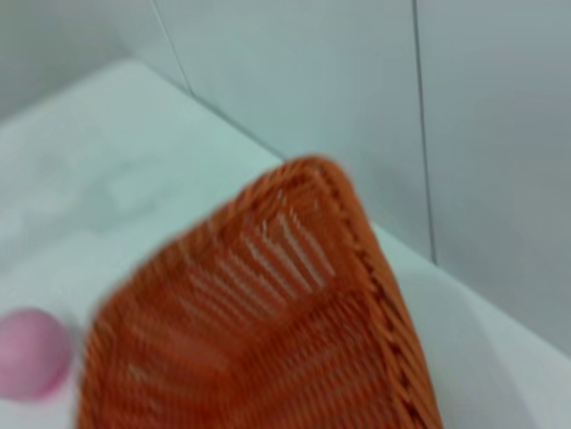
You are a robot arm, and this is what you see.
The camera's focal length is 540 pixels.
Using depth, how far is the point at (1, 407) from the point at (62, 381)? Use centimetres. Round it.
5 centimetres
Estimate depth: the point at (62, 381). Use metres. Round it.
0.47 metres
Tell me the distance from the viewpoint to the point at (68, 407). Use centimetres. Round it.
45 centimetres
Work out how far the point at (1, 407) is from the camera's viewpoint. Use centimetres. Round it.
46 centimetres
